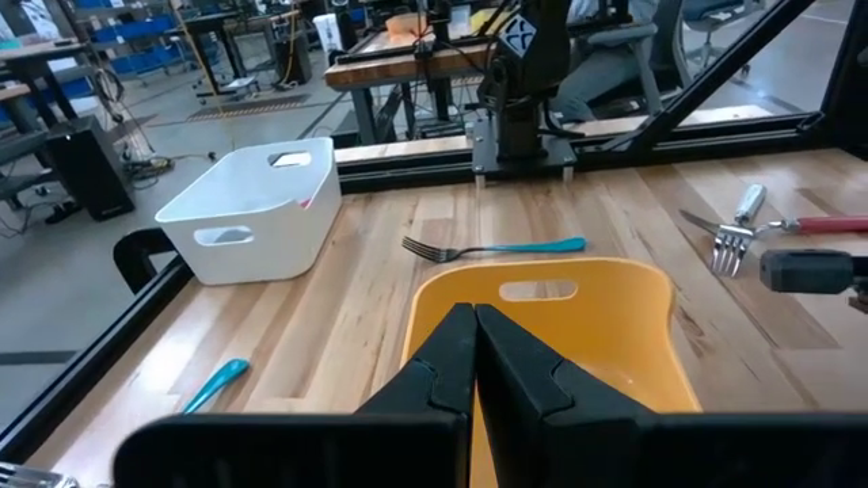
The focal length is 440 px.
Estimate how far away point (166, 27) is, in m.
4.749
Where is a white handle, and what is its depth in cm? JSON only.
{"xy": [754, 195], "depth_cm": 43.8}
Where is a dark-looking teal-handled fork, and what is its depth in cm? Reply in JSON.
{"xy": [441, 255], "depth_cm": 43.1}
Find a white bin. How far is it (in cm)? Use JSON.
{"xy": [248, 218], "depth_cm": 39.7}
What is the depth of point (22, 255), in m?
2.668
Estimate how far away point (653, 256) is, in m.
0.387
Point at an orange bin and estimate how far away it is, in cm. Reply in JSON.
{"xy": [604, 324], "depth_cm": 27.6}
